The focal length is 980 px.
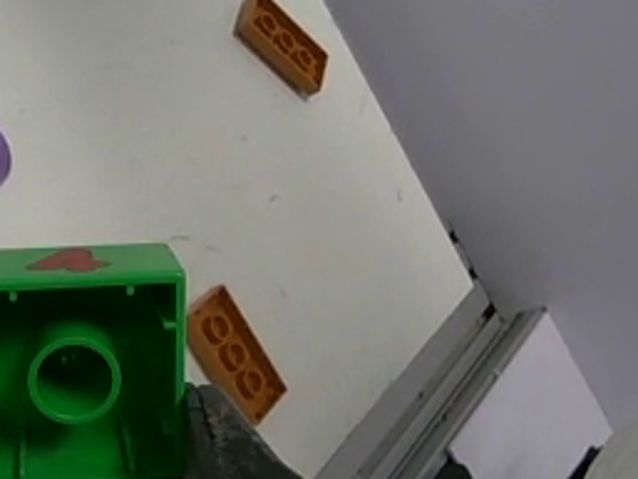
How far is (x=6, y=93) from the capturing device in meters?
0.42

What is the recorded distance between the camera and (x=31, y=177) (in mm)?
421

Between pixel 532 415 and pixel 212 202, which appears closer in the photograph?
pixel 212 202

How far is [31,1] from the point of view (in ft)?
1.49

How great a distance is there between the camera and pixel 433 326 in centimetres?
63.9

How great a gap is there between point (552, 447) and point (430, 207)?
184 mm

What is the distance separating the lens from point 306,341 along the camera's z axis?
1.754 feet

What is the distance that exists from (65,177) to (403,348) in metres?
0.25

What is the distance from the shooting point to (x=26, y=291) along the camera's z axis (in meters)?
0.14

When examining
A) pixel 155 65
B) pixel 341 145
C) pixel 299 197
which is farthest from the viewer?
pixel 341 145

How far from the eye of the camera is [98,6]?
488 mm

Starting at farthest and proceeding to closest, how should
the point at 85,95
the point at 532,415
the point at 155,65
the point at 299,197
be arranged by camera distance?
the point at 532,415
the point at 299,197
the point at 155,65
the point at 85,95

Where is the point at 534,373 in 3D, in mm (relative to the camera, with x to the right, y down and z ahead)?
(145, 93, 712)

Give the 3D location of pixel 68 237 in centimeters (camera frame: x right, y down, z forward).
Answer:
(-11.2, -0.2, 42.7)

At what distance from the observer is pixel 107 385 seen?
5.57 inches

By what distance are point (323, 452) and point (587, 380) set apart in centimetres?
30.7

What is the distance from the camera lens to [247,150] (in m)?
0.55

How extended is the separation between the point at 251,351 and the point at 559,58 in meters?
0.31

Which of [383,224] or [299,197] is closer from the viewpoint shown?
[299,197]

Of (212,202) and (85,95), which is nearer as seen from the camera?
(85,95)

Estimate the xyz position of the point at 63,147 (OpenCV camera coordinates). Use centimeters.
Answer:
(-11.8, -4.3, 44.2)

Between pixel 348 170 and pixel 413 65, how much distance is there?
0.422 ft

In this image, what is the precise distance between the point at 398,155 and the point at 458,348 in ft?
0.43
